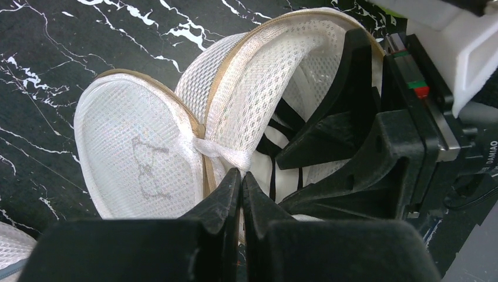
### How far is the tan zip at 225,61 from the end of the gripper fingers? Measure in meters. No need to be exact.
About 0.07 m

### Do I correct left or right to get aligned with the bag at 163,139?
Left

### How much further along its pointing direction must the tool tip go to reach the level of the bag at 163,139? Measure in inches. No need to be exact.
About 1 in

